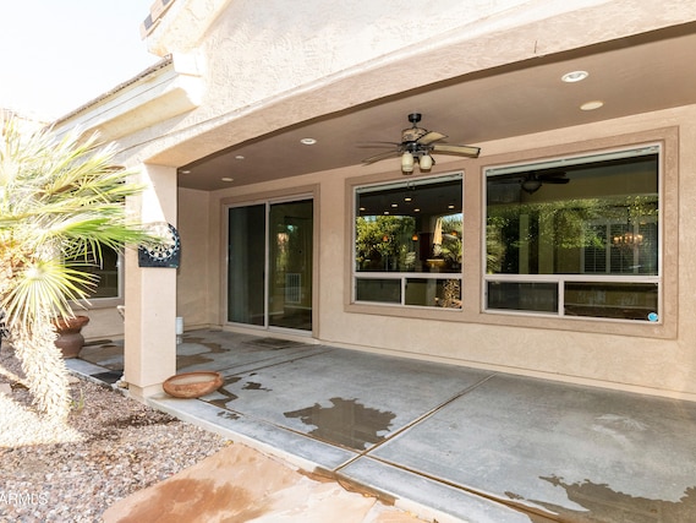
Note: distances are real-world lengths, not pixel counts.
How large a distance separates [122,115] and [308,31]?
260 centimetres

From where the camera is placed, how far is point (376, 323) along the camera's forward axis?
6281 millimetres

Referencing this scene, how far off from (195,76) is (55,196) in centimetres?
163

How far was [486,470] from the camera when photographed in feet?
8.75

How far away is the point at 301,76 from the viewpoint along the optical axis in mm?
2650

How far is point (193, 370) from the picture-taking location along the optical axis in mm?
5166

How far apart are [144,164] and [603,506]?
4.76 m

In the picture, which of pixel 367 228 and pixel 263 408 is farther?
pixel 367 228

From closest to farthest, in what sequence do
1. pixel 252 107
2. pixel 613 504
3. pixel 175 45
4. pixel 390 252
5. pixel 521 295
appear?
pixel 613 504, pixel 252 107, pixel 175 45, pixel 521 295, pixel 390 252

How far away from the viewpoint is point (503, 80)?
11.4ft

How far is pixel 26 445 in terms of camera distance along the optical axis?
10.3ft

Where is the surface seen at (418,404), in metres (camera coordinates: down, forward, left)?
(1.45, 3.96, -0.72)

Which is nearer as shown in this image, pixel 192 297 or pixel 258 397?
pixel 258 397

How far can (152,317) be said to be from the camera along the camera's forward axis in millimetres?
4205

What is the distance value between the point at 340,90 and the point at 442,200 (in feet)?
11.8

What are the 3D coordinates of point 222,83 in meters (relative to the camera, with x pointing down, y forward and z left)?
(-1.49, 3.30, 1.06)

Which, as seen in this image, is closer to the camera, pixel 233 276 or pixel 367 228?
pixel 367 228

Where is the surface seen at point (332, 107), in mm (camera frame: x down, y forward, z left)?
(-1115, 2837, 113)

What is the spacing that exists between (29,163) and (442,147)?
382 cm

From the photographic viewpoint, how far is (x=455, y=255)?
564 centimetres

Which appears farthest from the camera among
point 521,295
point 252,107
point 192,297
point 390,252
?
point 192,297

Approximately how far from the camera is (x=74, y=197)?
3439 millimetres

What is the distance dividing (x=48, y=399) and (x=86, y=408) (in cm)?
43
